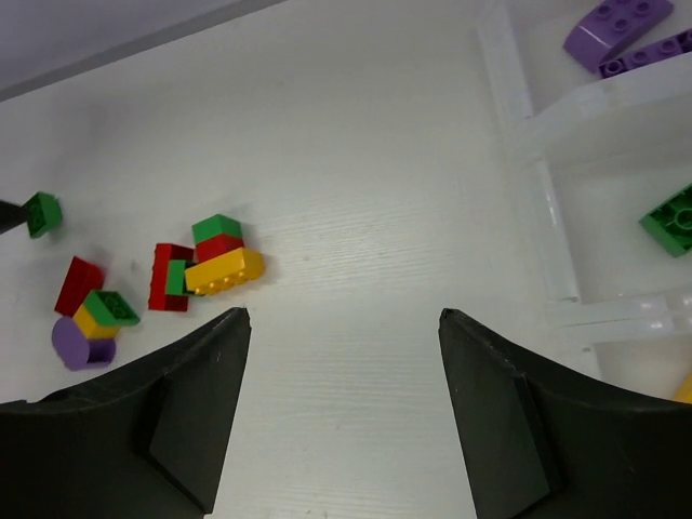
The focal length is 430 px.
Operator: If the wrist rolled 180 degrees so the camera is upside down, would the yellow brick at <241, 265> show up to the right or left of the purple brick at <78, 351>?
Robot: Left.
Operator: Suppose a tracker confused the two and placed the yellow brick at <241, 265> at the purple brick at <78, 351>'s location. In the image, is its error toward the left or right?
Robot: Left.
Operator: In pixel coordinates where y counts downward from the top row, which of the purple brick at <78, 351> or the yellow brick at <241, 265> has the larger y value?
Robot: The purple brick.
